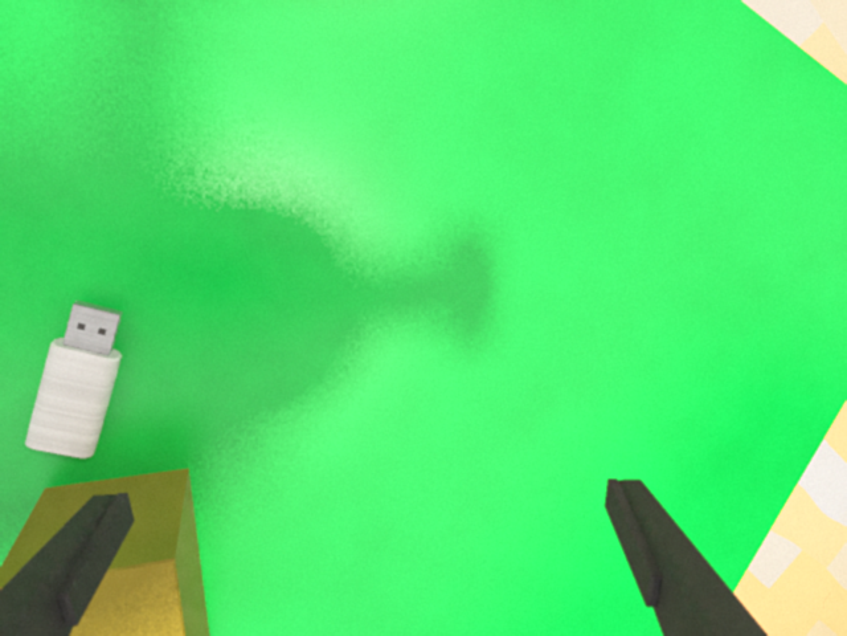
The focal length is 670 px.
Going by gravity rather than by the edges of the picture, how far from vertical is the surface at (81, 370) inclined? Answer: 90 deg
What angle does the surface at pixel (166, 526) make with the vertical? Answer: 0 deg
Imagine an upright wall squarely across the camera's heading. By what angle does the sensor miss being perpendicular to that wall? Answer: 21 deg
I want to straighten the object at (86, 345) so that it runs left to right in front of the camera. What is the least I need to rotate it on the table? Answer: 70 deg
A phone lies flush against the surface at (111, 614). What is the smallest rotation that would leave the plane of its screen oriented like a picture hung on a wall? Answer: 90 deg
